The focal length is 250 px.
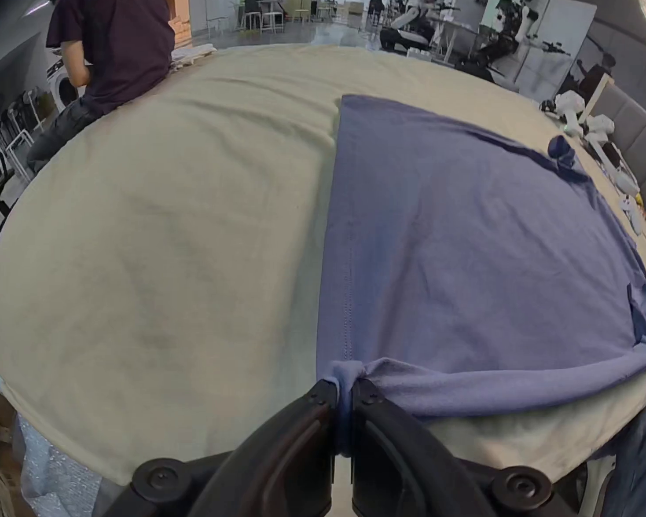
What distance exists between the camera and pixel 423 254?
198 millimetres

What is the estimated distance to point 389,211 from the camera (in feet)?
0.725

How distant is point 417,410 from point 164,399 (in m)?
0.170

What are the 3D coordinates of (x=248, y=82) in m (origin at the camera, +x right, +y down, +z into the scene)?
(-0.157, -0.354, 0.414)

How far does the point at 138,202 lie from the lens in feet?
0.743

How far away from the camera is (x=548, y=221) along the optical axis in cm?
24.2

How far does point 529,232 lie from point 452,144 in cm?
17.1

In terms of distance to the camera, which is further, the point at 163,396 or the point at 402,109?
the point at 402,109

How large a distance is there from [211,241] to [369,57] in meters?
0.754

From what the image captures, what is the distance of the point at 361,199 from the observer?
228mm

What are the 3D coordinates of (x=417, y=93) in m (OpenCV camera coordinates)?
(0.186, -0.348, 0.424)

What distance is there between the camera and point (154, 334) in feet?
0.507

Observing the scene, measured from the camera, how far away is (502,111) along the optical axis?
475mm

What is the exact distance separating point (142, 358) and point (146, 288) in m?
0.057

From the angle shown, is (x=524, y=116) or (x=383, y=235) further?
(x=524, y=116)

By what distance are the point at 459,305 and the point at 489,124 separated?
1.474 ft

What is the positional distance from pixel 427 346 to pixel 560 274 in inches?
8.14

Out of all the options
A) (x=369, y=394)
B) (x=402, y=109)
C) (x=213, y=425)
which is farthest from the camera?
(x=402, y=109)

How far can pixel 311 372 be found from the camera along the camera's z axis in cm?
14.8

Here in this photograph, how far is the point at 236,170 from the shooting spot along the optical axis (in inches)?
9.86

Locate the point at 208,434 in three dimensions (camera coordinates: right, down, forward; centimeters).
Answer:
(-7.6, 10.9, 12.2)

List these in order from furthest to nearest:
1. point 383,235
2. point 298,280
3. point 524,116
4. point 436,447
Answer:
point 524,116, point 383,235, point 298,280, point 436,447
